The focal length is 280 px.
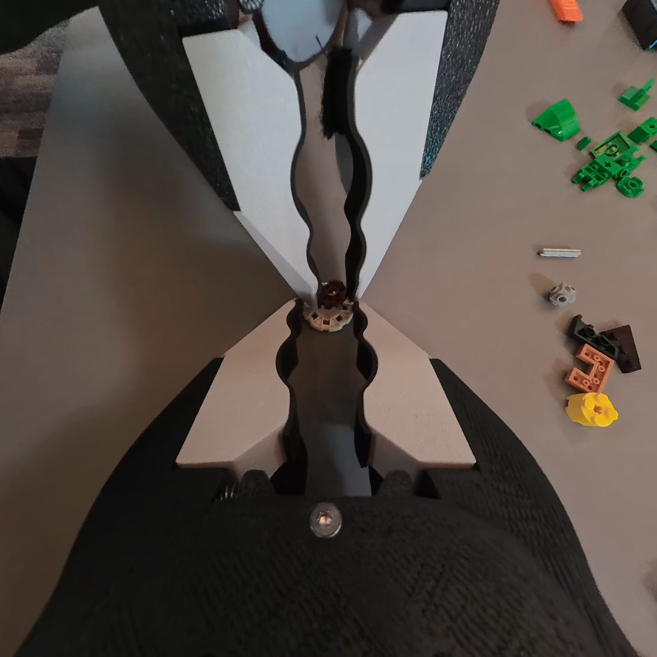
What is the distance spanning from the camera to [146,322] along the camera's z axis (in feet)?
0.492

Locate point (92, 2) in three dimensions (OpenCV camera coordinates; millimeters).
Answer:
(-145, -200, 169)

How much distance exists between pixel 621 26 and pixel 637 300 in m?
0.262

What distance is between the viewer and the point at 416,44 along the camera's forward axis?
72 millimetres

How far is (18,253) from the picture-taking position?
0.159 m

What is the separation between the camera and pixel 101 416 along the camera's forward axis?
5.33 inches

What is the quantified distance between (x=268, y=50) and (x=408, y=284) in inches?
4.62

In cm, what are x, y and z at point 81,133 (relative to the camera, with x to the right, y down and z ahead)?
(-16.6, -13.1, 18.6)

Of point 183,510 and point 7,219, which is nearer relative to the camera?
point 183,510

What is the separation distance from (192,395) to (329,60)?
4.49 inches

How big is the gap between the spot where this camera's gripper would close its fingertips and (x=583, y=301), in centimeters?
15.0

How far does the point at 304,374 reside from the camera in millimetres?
144

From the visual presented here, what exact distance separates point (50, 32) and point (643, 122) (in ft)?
6.998

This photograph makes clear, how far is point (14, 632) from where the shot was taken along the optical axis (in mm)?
111

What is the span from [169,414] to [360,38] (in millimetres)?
118

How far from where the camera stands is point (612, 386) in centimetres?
14.7

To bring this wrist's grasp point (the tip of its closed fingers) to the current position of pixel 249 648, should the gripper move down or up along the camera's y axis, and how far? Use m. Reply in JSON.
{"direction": "down", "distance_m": 0.057}

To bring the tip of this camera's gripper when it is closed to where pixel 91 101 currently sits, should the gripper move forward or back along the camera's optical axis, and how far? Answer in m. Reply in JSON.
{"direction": "forward", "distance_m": 0.041}

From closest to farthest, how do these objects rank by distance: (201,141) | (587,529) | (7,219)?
1. (201,141)
2. (587,529)
3. (7,219)

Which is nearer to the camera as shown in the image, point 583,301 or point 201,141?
point 201,141

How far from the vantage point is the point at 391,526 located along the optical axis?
0.049m

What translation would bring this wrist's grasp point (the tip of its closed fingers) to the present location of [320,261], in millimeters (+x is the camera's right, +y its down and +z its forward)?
(-5, -26, 11)

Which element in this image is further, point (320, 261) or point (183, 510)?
point (320, 261)

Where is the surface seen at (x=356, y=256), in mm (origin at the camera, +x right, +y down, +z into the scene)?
(12, -31, 119)

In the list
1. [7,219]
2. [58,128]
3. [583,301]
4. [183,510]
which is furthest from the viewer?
[7,219]

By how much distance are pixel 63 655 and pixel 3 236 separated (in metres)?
0.292

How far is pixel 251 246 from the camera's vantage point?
165 mm
